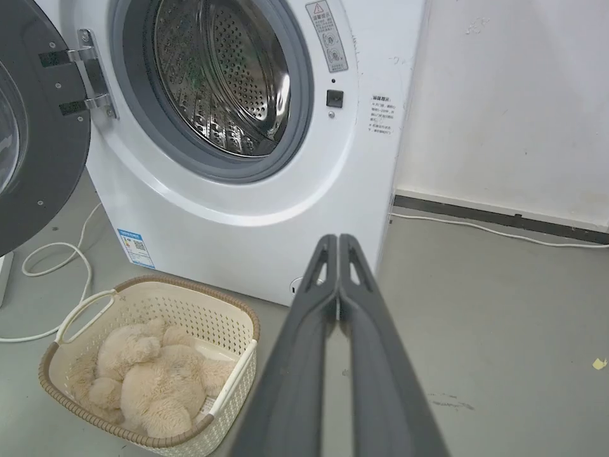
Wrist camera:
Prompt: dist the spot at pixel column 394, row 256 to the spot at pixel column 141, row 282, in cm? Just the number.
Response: 62.3

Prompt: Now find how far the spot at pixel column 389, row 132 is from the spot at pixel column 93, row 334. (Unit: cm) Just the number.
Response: 58.7

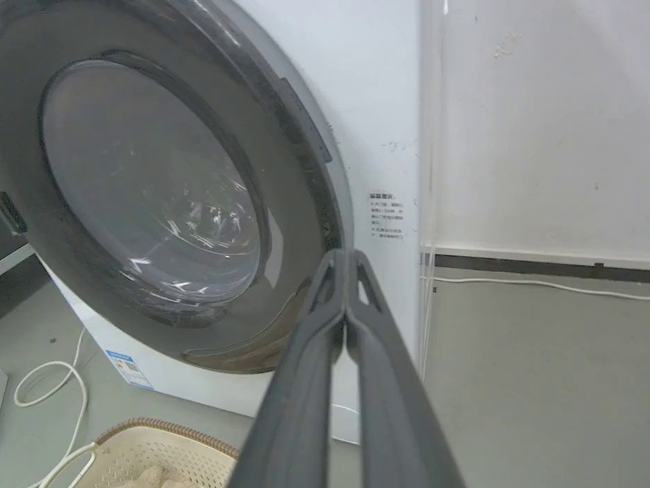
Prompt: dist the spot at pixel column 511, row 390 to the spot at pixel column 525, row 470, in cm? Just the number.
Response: 14.6

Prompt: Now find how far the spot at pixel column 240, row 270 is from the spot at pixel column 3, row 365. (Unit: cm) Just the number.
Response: 92.3

